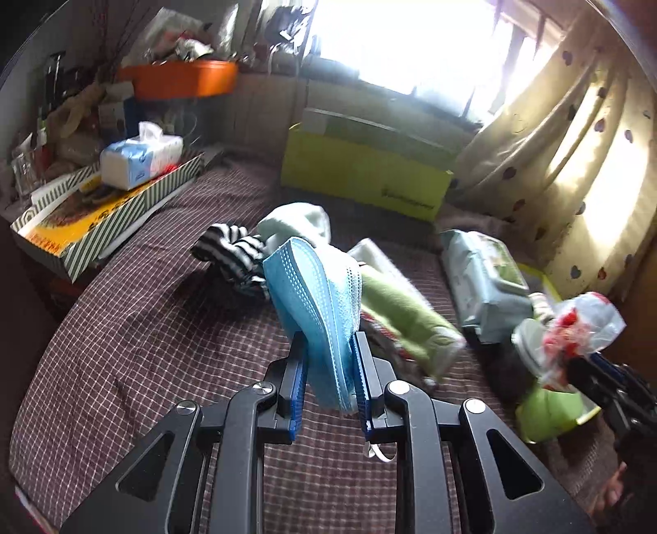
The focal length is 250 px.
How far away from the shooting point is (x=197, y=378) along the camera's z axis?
0.149 meters

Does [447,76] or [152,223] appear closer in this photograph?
[152,223]

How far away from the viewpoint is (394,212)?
0.408 m

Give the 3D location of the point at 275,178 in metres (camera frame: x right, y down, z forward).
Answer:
(-0.086, -0.164, 0.399)

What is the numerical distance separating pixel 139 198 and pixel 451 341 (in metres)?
0.379

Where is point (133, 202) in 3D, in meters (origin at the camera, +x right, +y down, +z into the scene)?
(-0.245, -0.092, 0.240)

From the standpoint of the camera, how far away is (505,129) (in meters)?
0.438

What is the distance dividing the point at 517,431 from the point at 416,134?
61.5 centimetres

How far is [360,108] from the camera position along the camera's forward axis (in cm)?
49.6

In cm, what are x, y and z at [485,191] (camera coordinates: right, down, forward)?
(40.9, -21.6, 53.3)

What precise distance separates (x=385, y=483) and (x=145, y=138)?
539mm

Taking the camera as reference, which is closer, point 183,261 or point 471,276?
point 183,261

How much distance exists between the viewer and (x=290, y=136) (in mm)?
343

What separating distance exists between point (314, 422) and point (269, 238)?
155 millimetres

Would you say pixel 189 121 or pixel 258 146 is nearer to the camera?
pixel 189 121

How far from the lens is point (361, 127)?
32.7 cm

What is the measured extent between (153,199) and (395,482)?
16.32 inches

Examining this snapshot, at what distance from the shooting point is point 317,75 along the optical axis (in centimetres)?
45.9

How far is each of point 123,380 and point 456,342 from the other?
0.250m

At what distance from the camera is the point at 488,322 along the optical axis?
0.206m

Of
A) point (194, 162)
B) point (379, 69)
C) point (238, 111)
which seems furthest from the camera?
point (238, 111)

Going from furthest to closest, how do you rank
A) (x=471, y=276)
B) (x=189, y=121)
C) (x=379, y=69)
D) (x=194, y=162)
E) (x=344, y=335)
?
(x=379, y=69) → (x=189, y=121) → (x=194, y=162) → (x=471, y=276) → (x=344, y=335)

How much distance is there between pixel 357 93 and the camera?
1.561 feet
